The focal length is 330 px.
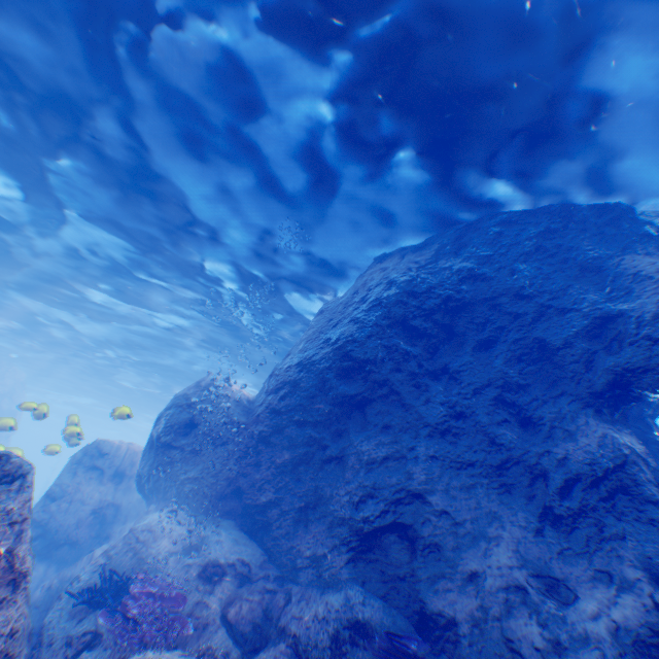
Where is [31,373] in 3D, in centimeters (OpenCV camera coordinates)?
(-2935, 431, 3244)

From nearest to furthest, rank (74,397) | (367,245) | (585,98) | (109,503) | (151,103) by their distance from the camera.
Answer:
(585,98)
(151,103)
(367,245)
(109,503)
(74,397)

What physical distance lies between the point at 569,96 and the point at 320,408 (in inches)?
320

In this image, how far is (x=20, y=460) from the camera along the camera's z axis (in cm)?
475

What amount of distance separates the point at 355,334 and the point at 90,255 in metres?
12.1

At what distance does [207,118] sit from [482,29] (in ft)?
19.3

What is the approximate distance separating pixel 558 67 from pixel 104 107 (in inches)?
385

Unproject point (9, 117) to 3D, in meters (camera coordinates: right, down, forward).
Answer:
(-8.41, -5.56, 8.66)

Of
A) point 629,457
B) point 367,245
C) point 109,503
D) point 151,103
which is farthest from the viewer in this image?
point 109,503

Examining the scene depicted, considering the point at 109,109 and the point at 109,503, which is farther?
the point at 109,503

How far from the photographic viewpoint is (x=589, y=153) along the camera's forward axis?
22.9ft

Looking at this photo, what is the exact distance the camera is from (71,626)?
5145 millimetres

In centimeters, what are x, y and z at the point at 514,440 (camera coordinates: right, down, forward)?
(375, 225, 669)

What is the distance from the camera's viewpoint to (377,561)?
605 cm

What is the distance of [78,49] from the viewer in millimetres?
6992

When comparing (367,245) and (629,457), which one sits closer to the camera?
(629,457)

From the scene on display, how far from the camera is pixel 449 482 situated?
654cm

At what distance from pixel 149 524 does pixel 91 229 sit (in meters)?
10.4

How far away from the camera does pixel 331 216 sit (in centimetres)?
960

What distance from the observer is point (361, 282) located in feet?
31.3

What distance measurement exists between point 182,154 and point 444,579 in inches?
435

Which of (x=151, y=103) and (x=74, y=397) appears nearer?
(x=151, y=103)

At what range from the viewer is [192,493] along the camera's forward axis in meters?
8.08
